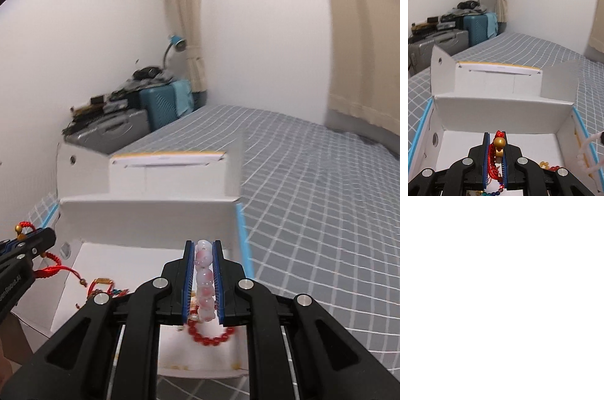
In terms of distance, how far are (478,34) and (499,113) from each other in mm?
900

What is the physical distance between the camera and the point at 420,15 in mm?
639

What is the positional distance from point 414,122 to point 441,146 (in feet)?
0.41

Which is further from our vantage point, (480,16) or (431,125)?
(480,16)

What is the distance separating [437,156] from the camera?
9.83 inches

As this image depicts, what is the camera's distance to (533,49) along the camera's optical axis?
3.215 ft

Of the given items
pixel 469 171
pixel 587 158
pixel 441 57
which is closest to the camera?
pixel 469 171

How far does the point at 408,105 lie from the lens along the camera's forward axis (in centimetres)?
35.4

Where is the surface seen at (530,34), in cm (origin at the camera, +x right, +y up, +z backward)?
(25.9, 63.9, -117.9)

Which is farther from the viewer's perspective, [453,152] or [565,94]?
[565,94]

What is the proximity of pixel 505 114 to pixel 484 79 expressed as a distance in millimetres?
229

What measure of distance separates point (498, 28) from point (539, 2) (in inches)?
21.13

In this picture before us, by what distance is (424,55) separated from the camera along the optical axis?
2.025 feet

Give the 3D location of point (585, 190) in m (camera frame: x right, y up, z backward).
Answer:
(0.044, -0.047, -0.045)

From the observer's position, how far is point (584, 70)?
86.2cm

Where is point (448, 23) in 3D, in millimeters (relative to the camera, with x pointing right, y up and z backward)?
(-400, 557, -760)

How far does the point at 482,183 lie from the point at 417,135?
6.94 inches

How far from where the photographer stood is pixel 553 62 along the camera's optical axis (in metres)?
0.87

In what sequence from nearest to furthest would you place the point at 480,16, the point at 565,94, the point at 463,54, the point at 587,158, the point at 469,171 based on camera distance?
1. the point at 469,171
2. the point at 587,158
3. the point at 565,94
4. the point at 463,54
5. the point at 480,16

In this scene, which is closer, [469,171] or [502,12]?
[469,171]

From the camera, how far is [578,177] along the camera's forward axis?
8.66 inches

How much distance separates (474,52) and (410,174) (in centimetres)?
80.5

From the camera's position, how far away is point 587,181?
186 mm
